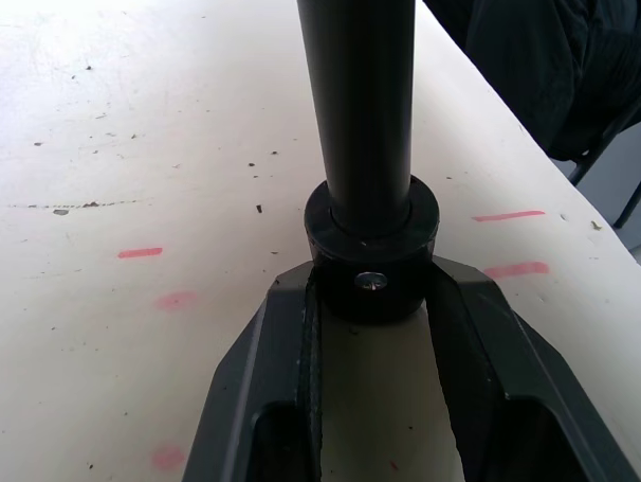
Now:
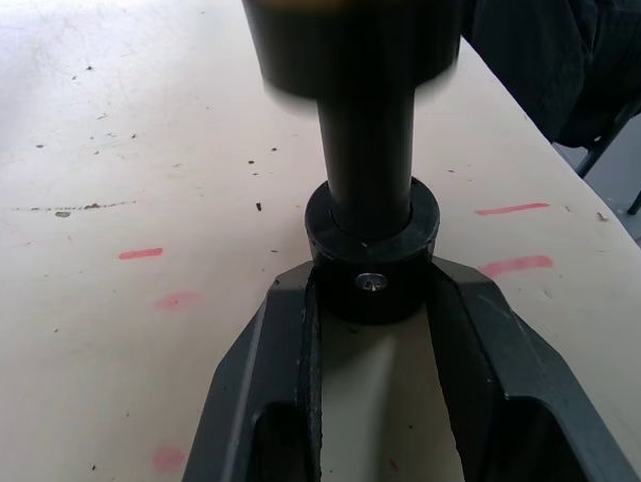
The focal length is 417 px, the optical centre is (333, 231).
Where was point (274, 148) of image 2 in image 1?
[274, 152]
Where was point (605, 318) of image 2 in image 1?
[600, 323]
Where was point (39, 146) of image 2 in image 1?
[37, 144]
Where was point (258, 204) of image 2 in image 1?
[258, 207]
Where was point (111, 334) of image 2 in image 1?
[109, 332]
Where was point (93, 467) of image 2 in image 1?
[90, 466]
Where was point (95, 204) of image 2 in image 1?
[94, 203]
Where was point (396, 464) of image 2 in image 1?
[396, 465]
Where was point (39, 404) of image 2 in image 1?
[35, 402]
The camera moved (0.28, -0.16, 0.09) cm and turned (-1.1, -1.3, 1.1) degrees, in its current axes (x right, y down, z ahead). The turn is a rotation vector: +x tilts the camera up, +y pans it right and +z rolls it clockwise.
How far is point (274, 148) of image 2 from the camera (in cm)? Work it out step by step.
Match in image 1: (274, 152)
Lens distortion: small
Without the rotation = (274, 152) rotated by (1.1, 1.3, -1.1) degrees = (282, 145)
Parallax in x = 282 - 274 = 8 px, too small to triangulate
Depth: about 14.6 cm
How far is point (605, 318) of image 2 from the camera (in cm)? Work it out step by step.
Match in image 1: (600, 323)
Lens distortion: small
Without the rotation = (600, 323) rotated by (1.1, 1.3, -1.1) degrees = (614, 311)
Parallax in x = 614 - 605 = 9 px, too small to triangulate
Depth: about 10.0 cm
